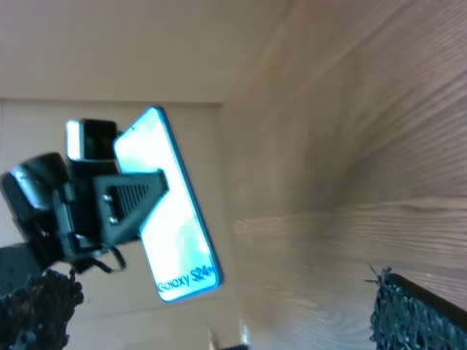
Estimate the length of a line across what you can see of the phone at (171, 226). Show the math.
Real size ≈ 15.2 cm
Edges: (136, 121), (194, 294)
Size in pixels = √((194 - 136)² + (294 - 121)²) = 182 px
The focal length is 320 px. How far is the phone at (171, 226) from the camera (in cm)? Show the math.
Distance = focal length · real size / size in pixels = 320 · 15.2 / 182 = 26.7 cm
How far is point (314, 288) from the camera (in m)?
0.56
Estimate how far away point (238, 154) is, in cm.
90.2
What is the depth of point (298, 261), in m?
0.62
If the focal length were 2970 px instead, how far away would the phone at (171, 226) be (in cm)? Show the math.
Distance = focal length · real size / size in pixels = 2970 · 15.2 / 182 = 248.0 cm
